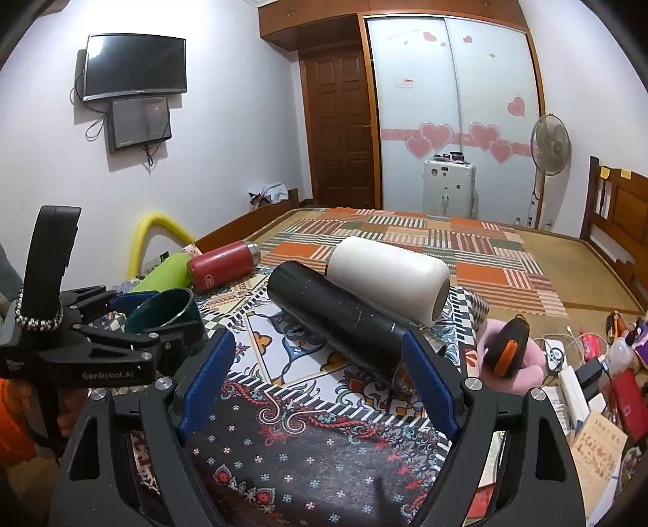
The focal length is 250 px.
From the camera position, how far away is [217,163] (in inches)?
65.19

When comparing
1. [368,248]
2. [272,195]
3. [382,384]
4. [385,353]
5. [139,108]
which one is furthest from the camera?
[272,195]

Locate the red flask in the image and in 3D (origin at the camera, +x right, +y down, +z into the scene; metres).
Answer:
(223, 266), at (-0.152, -0.005, 0.389)

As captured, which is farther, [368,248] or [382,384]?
[368,248]

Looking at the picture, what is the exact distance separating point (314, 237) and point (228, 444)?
3.190 feet

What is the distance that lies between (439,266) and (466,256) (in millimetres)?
722

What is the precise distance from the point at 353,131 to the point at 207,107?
5.366ft

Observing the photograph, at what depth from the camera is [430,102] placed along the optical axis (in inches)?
61.34

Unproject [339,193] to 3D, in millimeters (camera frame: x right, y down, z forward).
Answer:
(269, -908, 2903)

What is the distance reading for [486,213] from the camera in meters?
1.76

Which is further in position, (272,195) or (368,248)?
(272,195)

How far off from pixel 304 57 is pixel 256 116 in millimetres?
1215

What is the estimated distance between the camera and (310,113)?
2551 millimetres

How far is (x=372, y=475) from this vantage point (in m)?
0.13

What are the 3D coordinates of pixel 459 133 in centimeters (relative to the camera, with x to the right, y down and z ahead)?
(115.8, -110.1, 157.9)

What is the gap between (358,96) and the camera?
2242mm

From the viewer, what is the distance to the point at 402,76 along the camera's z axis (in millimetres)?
1532

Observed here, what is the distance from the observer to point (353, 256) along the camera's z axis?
283 mm
